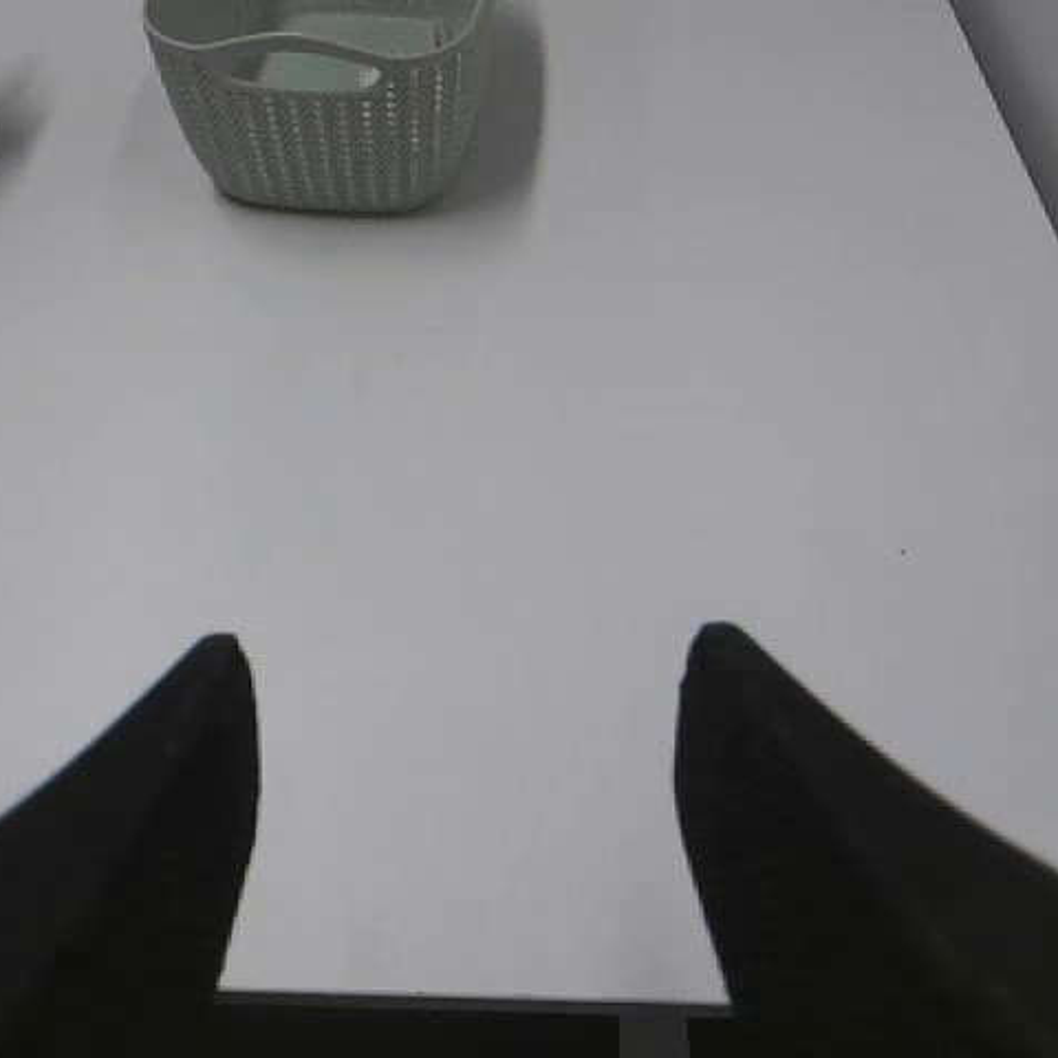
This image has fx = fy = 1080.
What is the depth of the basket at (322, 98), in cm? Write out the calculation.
Actual span ≈ 13.6 cm
Edge pixels: (173, 108), (479, 108)
Span in the image = 479 - 173 = 306 px
Depth = focal length · actual span / span in the image = 1080 · 13.6 / 306 = 48.0 cm
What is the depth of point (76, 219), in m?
0.511
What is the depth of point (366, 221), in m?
0.512
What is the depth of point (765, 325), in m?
0.470
